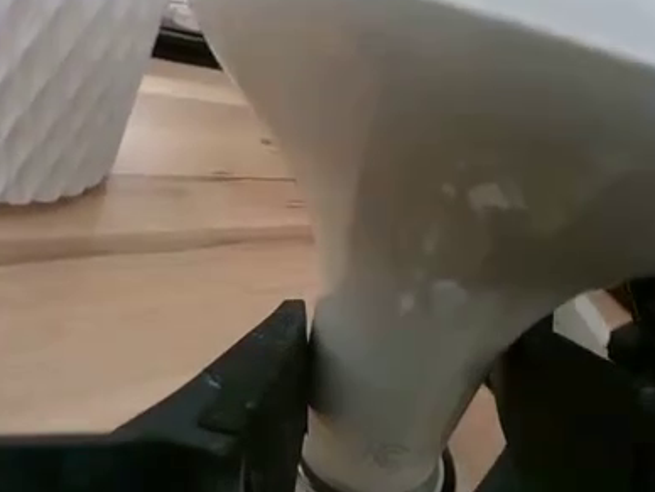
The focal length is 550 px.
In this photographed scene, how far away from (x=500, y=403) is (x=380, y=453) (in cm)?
2.3

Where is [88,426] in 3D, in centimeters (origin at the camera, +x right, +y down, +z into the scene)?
(-7.7, 5.8, 17.7)

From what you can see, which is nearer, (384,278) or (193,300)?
(384,278)

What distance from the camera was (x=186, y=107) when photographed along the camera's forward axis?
0.36 metres

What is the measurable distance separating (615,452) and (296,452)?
47mm

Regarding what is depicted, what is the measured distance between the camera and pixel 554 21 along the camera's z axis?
0.05 meters

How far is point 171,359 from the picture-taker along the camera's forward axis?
211mm

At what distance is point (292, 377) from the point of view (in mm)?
84

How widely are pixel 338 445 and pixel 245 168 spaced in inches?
10.17

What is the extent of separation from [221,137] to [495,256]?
0.31m

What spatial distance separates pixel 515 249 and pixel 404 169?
0.65 inches

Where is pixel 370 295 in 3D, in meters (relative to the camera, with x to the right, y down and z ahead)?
(0.006, 0.007, 0.077)

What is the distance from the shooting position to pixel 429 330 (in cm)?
7.8

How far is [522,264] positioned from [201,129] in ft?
1.02

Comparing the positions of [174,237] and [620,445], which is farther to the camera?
[174,237]

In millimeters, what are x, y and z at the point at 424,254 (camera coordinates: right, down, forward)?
(12, 1, 69)

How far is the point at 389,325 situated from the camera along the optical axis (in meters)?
0.08

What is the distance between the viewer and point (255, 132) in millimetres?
382

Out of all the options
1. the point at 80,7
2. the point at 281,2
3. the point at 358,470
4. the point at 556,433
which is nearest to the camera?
the point at 281,2

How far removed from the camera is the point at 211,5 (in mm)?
61

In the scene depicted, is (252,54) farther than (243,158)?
No

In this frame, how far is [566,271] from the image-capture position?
0.216ft

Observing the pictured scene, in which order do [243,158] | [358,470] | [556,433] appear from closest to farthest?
[556,433]
[358,470]
[243,158]
